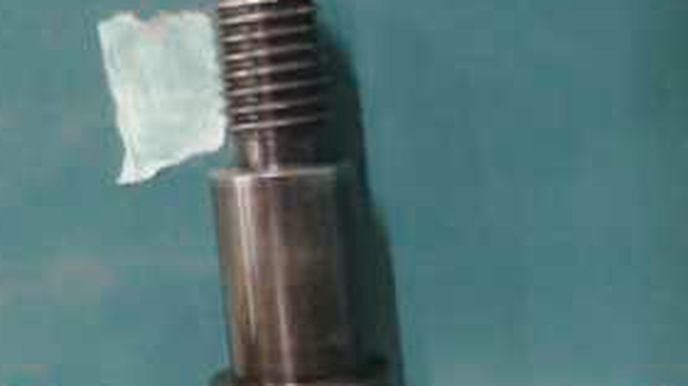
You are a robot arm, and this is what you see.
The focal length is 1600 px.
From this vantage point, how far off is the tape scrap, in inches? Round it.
7 inches
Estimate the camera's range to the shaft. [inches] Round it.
7 inches
